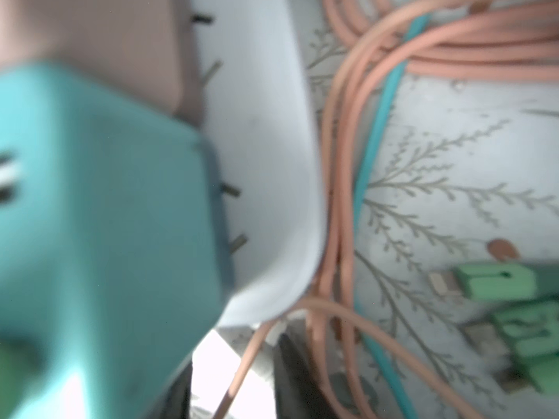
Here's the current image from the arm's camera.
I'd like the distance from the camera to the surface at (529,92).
The surface at (529,92) is at a depth of 8.0 cm.
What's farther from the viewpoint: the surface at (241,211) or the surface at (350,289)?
Depth comparison of the surface at (241,211) and the surface at (350,289): the farther is the surface at (350,289).
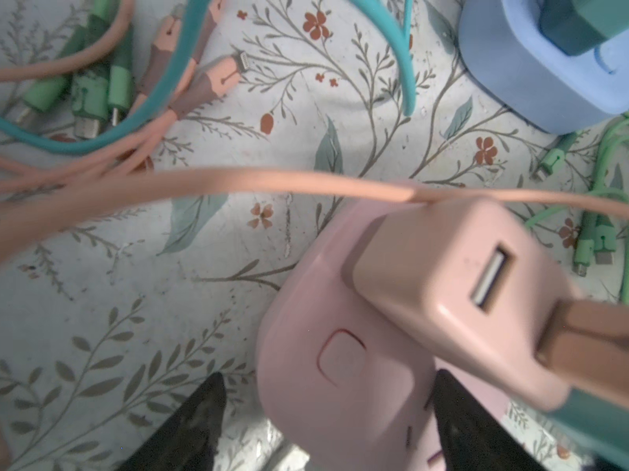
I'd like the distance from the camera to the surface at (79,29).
The surface at (79,29) is at a depth of 9.9 cm.
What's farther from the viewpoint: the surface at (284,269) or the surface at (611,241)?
Depth comparison of the surface at (284,269) and the surface at (611,241): the farther is the surface at (611,241).
